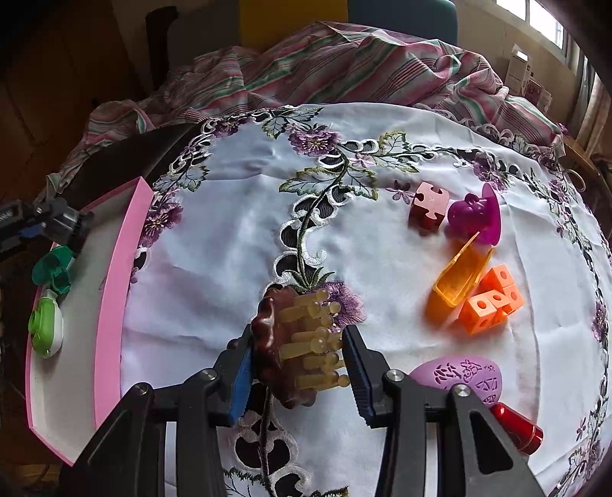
Which has the larger distance to the camera, the brown massage brush at (294,344) or the embroidered cloth at (229,229)?
a. the brown massage brush
b. the embroidered cloth
Answer: b.
For my depth test, please say which of pixel (454,358) and pixel (332,75) is the farther object.
a. pixel (454,358)
b. pixel (332,75)
Answer: b.
Which is farther from the spot the photo was taken from, pixel (327,179) or pixel (360,358)?
a. pixel (360,358)
b. pixel (327,179)
Answer: b.
How far is pixel (353,365) from me, looking through this camera?
a. 9.3 centimeters
b. 19.2 centimeters
c. 39.7 centimeters
Answer: a.
i need the depth for pixel (441,354)
a. 6.3 centimeters
b. 13.6 centimeters
Answer: b.
Pixel (198,177) is how far from the camera?
a. 51.9 centimeters
b. 24.3 centimeters
Answer: b.
What distance is there between the embroidered cloth at (229,229) and the brown massage brush at (294,344)?
a. 13.5 centimeters
b. 19.7 centimeters
Answer: a.
